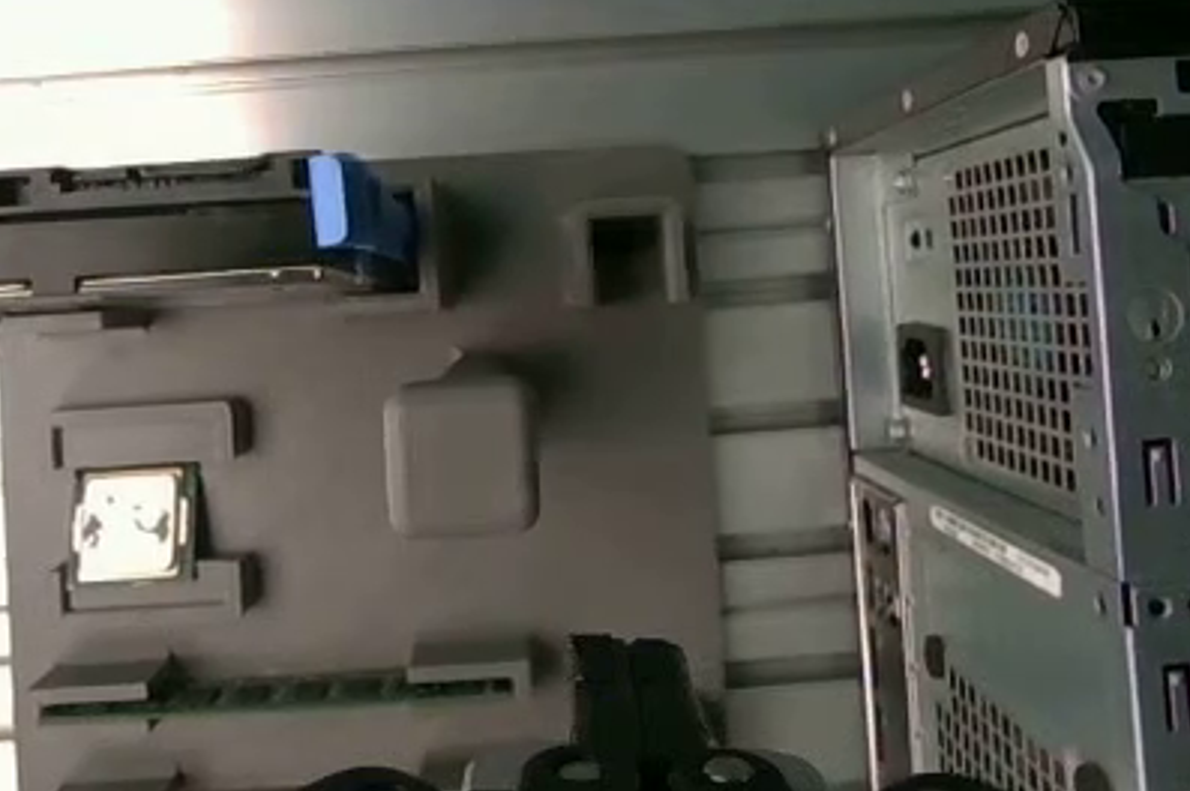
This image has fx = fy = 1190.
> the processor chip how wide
Close to 0.035 m.
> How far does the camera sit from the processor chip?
Roughly 0.355 m from the viewpoint.
